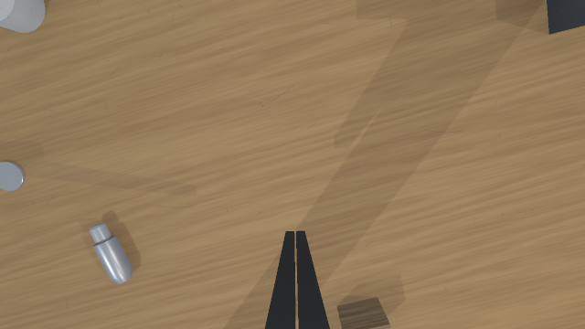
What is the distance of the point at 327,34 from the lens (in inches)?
7.43

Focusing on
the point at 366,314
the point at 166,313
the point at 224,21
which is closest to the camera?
the point at 224,21

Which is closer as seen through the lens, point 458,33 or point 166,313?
point 458,33

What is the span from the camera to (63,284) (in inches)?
8.84

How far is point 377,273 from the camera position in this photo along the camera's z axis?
0.22 m

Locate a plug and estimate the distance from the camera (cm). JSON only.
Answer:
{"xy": [111, 254], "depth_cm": 20.4}

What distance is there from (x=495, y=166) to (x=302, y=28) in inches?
7.20

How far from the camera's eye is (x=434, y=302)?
225 mm

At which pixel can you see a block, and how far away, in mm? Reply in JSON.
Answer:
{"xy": [363, 315], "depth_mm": 209}

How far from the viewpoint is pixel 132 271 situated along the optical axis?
0.22 meters

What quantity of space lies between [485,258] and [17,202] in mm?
388

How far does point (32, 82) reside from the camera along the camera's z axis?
19.6cm

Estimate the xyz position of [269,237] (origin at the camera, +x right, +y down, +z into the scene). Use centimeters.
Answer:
(-1.9, 6.0, 21.6)

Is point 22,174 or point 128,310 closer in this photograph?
point 22,174

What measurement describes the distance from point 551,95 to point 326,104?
6.61 inches

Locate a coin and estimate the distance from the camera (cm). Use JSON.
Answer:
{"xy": [11, 176], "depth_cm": 20.6}

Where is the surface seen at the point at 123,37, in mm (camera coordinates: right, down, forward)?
(-123, -92, 190)

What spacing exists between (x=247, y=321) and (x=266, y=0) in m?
0.26

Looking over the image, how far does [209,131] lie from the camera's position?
0.660 feet

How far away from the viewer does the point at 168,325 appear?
231 mm
